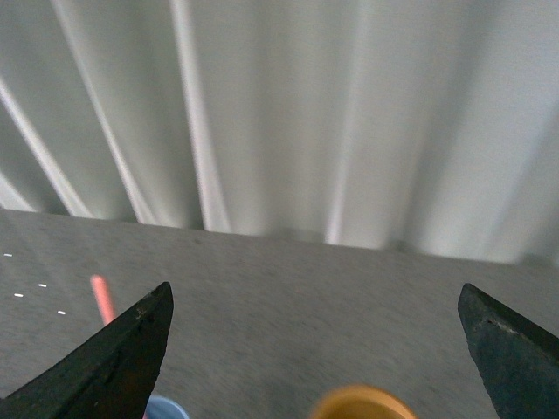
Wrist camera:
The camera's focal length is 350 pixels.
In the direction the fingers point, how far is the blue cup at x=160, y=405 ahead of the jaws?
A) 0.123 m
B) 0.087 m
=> B
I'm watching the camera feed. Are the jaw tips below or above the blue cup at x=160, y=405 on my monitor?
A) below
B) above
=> B
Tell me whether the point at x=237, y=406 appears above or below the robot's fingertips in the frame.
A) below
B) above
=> A
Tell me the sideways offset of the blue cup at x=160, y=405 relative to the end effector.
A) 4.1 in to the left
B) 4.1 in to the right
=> A
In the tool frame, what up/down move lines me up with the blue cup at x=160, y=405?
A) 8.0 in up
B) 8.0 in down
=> B
